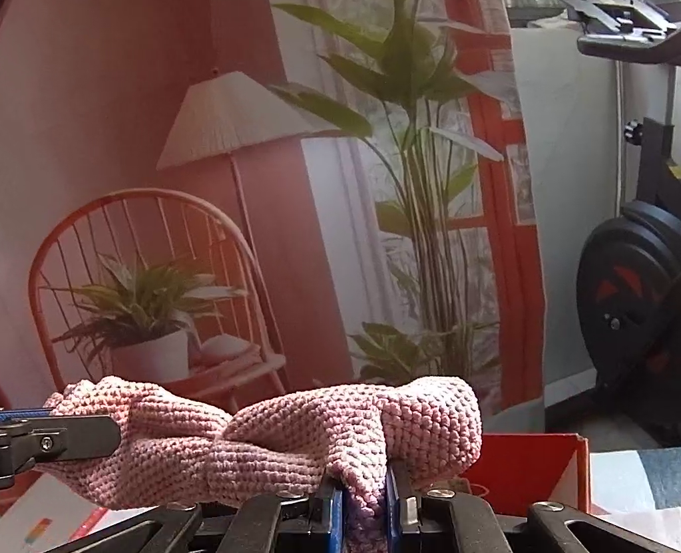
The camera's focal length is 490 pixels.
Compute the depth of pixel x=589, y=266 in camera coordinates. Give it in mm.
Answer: 1103 millimeters
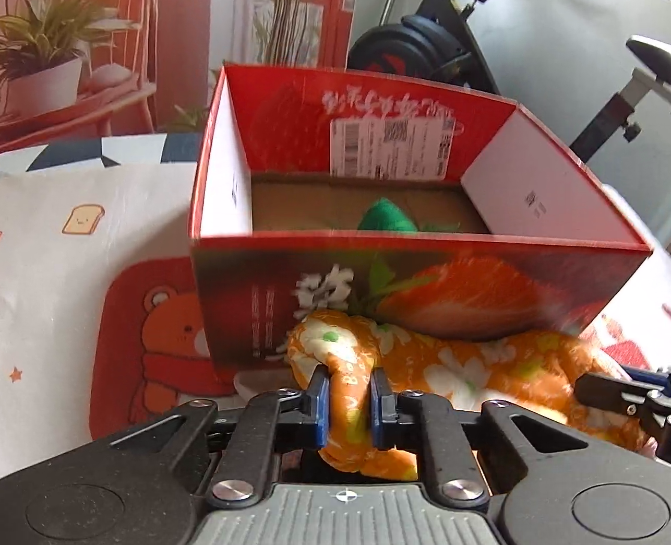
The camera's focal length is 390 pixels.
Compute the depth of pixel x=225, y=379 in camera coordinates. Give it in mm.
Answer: 240 millimeters
